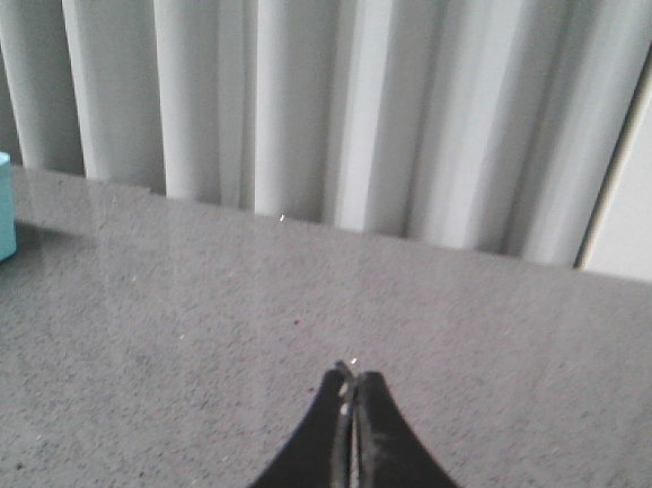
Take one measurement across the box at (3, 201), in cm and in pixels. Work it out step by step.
True size: about 10.5 cm
Edges: (3, 153), (3, 258)
Size in the image = 258 - 153 = 105 px
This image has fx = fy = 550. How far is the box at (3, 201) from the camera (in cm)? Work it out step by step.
Depth = focal length * true size / size in the image = 550 * 10.5 / 105 = 55.0 cm
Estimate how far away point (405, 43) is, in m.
0.622
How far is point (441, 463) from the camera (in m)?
0.402
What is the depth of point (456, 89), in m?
0.646
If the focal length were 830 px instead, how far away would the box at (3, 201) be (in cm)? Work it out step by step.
Depth = focal length * true size / size in the image = 830 * 10.5 / 105 = 83.0 cm
